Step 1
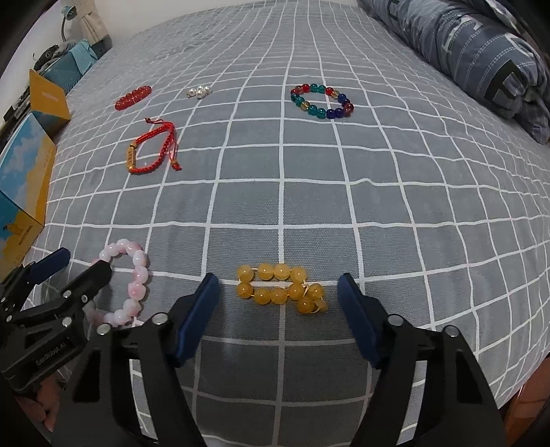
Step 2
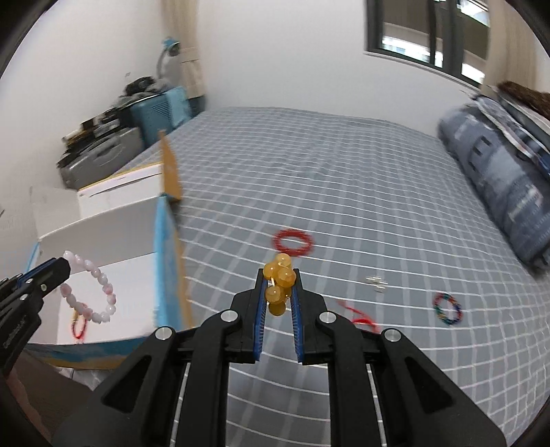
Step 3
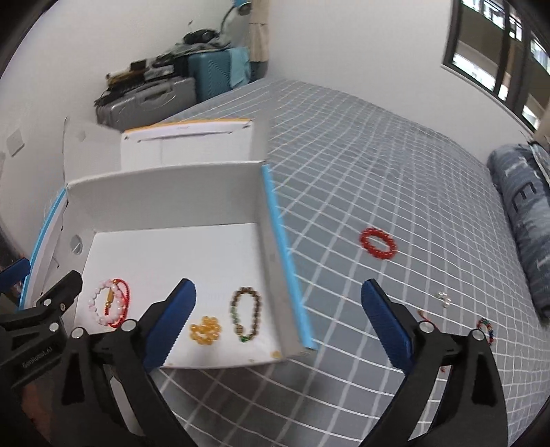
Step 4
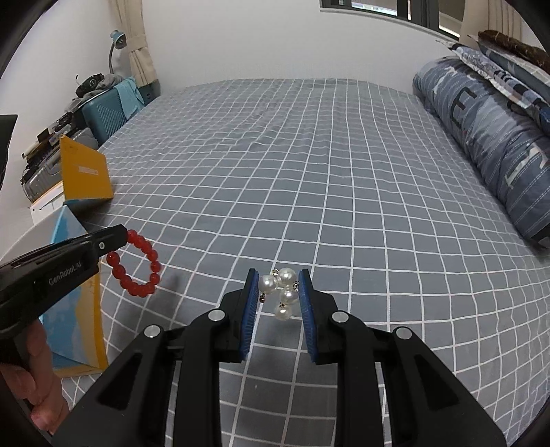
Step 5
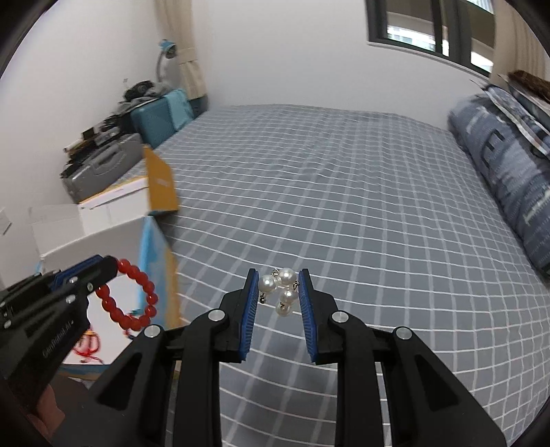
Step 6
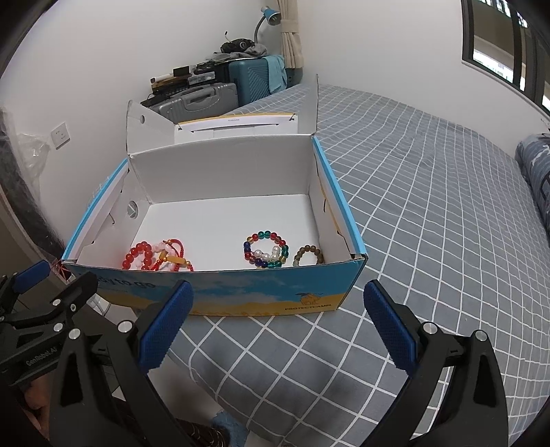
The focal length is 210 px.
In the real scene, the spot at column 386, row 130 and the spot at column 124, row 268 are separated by 0.93 metres, point to point.
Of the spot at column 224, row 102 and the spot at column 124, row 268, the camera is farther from the spot at column 224, row 102.
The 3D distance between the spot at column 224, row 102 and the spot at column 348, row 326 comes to 1.03 metres.
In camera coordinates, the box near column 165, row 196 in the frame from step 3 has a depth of 0.27 metres.
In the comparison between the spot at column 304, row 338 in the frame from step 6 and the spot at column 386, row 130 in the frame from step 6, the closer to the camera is the spot at column 304, row 338 in the frame from step 6.
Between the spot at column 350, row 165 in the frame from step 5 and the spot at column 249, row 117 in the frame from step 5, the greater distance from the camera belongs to the spot at column 249, row 117 in the frame from step 5.
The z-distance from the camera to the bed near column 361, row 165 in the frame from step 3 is 0.57 metres.
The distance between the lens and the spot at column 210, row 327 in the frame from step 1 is 0.11 metres.
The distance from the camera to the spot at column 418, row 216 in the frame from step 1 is 0.14 metres.
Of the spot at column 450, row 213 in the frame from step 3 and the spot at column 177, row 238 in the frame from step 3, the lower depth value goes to the spot at column 177, row 238 in the frame from step 3.
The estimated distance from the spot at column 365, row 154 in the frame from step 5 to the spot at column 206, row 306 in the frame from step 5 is 0.68 metres.
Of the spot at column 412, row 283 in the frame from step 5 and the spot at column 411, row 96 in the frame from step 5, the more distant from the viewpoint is the spot at column 411, row 96 in the frame from step 5.
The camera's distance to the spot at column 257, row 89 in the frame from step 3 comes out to 0.91 metres.
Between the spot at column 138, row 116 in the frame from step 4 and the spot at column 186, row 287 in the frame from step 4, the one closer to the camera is the spot at column 186, row 287 in the frame from step 4.
